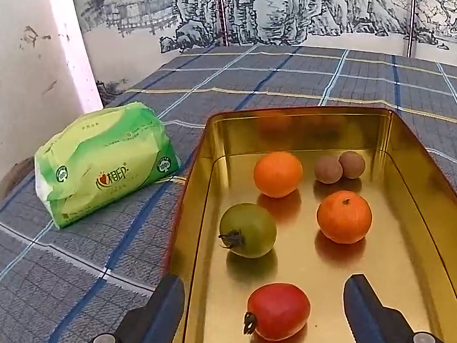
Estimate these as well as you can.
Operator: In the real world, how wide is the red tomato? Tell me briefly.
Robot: Looks like 3.4 centimeters.
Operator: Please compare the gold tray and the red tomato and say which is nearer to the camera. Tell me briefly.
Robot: The red tomato.
